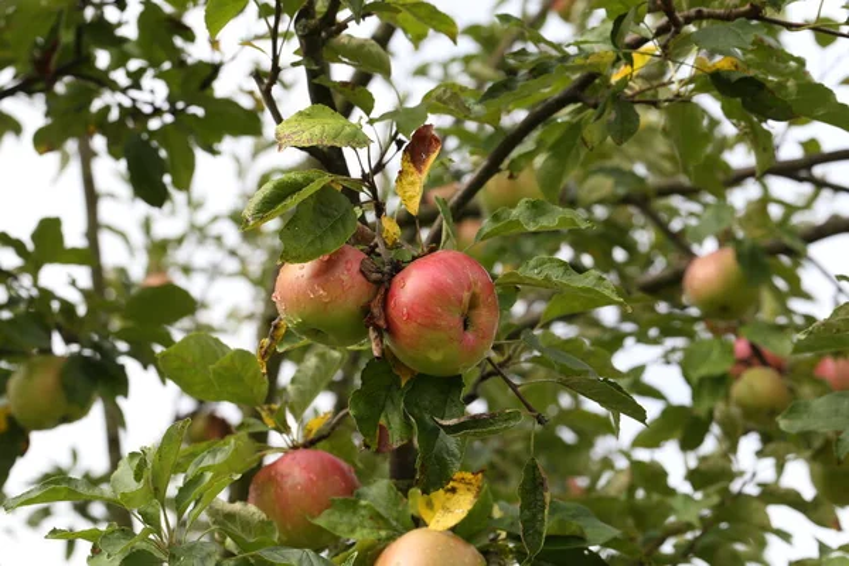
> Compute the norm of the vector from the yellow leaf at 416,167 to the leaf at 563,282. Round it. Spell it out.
twelve centimetres
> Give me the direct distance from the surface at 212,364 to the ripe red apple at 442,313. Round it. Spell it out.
twenty-four centimetres
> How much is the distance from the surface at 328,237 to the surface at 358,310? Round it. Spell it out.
five centimetres
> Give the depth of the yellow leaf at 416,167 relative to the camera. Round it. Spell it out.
ninety-two centimetres
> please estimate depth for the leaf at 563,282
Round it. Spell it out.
eighty-seven centimetres
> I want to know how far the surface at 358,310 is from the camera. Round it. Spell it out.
eighty-eight centimetres
